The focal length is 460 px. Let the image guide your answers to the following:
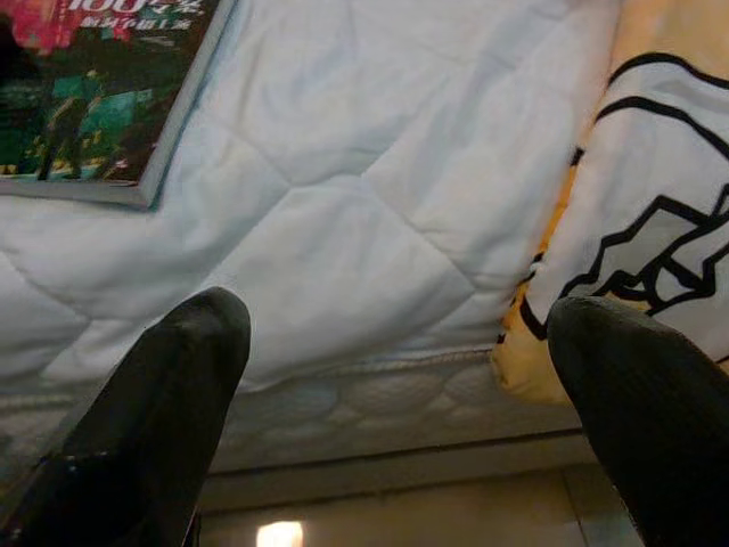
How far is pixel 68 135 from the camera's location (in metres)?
0.224

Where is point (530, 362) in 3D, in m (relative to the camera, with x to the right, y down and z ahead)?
(0.088, 0.048, 0.243)

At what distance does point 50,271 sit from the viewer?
214 mm

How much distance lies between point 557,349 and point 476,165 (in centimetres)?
15.7

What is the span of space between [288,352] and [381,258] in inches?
2.66

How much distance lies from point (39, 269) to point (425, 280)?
0.611ft

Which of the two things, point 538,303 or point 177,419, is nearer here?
point 177,419

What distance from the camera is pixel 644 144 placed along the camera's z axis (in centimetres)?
22.4

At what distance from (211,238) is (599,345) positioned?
186mm

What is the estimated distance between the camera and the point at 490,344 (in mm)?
263

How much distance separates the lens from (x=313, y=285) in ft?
0.745

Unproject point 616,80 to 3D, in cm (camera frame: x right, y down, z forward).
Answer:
(12.9, -9.9, 23.1)

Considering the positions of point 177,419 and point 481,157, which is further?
point 481,157

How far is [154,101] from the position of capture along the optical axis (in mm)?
231

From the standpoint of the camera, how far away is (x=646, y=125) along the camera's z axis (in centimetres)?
22.4

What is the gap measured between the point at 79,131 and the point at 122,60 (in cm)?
4.9

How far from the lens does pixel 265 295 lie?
225 millimetres

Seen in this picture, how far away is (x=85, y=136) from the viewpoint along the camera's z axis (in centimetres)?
22.3

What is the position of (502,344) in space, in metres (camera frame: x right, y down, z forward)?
(0.075, 0.040, 0.251)

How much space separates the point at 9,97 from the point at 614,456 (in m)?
0.301
